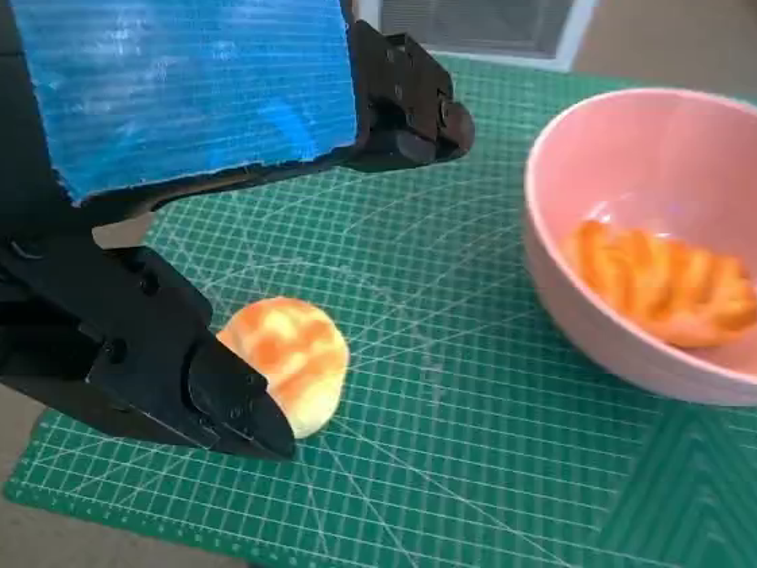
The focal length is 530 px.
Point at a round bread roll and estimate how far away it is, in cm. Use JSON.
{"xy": [290, 342], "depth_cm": 27.3}
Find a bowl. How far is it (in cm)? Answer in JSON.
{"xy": [692, 166], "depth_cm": 34.5}
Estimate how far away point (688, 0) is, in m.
1.898
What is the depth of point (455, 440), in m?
0.291
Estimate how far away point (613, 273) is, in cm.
28.4
